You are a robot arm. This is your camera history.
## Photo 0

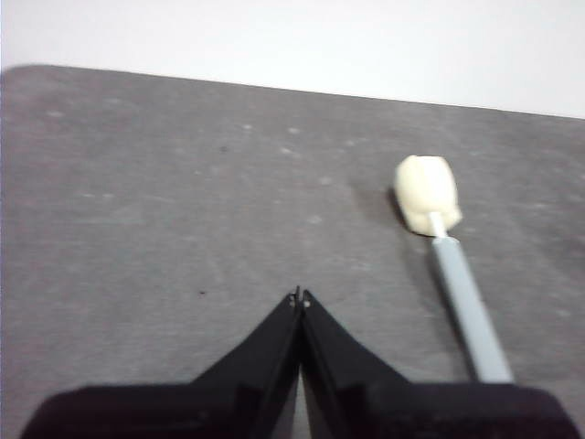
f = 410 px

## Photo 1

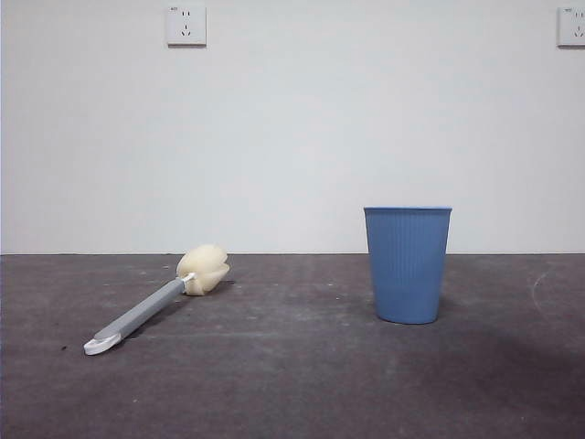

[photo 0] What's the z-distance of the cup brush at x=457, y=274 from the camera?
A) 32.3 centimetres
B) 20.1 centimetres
A)

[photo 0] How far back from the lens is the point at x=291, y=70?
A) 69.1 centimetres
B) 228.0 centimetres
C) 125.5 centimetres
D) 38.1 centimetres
A)

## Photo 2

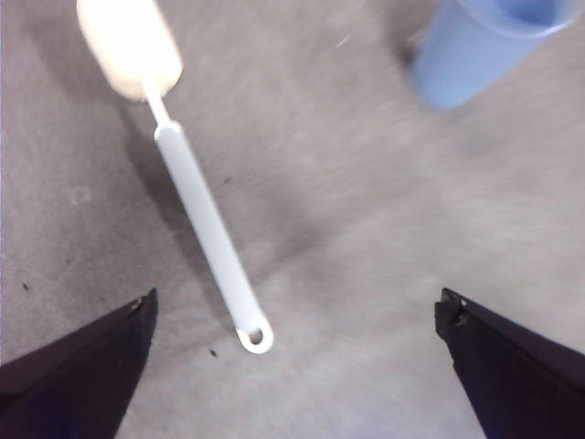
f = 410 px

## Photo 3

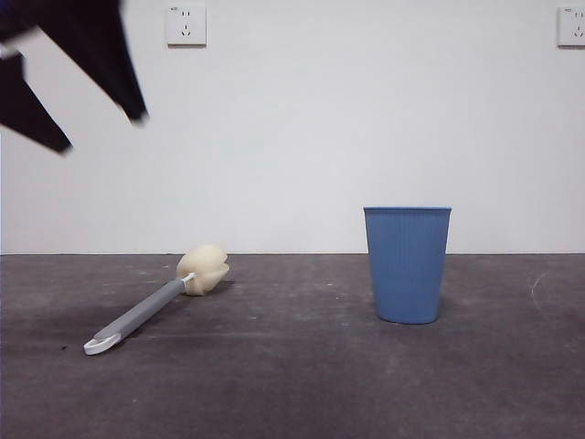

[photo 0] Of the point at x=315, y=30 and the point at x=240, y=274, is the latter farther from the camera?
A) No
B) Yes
A)

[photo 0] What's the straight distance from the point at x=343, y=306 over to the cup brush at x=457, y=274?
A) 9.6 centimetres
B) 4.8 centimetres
A)

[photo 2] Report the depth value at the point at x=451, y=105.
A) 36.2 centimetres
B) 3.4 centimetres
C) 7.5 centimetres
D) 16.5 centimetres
A)

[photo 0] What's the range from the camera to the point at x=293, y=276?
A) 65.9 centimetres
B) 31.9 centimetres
B)

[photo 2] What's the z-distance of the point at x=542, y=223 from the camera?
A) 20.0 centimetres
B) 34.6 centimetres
B)

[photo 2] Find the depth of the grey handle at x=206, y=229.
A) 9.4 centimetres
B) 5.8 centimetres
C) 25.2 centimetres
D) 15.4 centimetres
C)

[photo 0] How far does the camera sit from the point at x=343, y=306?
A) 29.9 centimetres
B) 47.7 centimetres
A)

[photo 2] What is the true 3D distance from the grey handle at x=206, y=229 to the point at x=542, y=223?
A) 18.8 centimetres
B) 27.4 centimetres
B)

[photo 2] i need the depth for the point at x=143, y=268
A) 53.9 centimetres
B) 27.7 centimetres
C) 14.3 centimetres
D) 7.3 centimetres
B)

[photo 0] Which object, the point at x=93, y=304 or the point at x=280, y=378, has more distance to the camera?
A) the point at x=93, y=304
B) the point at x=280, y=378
A)

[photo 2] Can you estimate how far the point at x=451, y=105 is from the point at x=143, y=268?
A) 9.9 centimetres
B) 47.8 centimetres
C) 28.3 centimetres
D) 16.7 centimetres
C)

